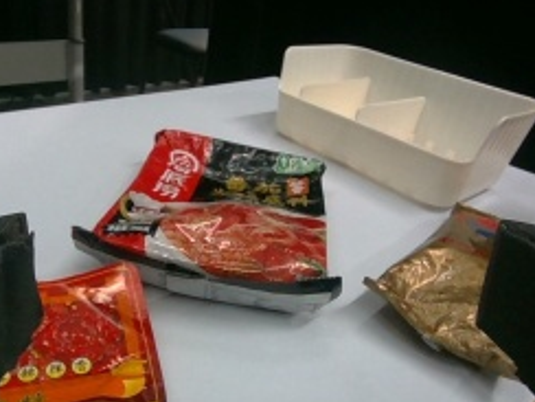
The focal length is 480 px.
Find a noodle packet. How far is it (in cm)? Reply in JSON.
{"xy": [213, 220], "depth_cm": 28.9}
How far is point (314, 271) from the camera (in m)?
0.27
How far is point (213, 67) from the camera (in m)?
1.65
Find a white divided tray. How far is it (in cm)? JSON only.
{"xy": [426, 128], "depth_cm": 53.2}
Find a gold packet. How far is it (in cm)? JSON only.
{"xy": [430, 284], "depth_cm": 28.2}
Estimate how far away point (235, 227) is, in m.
0.28
